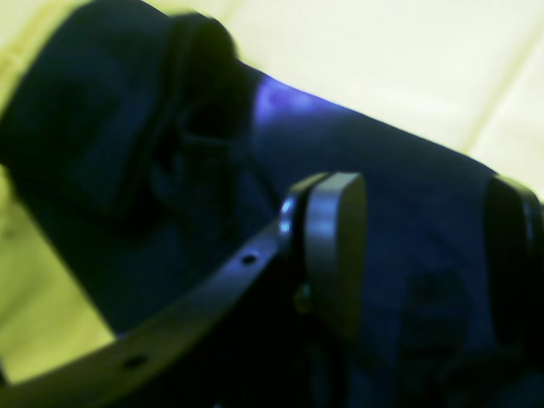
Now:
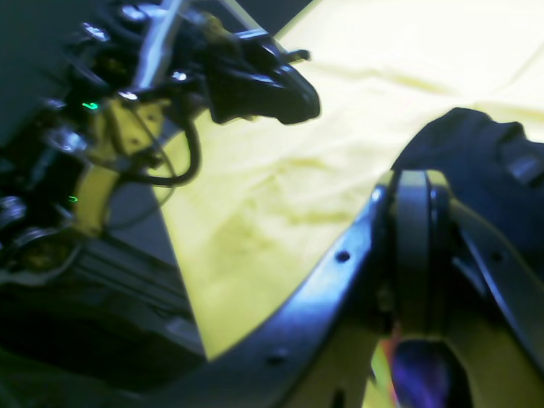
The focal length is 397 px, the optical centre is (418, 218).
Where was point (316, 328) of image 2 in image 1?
on the gripper
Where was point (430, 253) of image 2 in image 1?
on the gripper
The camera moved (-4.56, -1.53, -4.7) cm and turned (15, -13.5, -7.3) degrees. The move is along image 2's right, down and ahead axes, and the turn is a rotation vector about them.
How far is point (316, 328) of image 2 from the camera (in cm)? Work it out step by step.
Match in image 1: it moves with the camera, so can't triangulate
Depth ≈ 6.5 cm
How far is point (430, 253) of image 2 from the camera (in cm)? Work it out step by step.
Match in image 1: it moves with the camera, so can't triangulate
Depth ≈ 9.6 cm
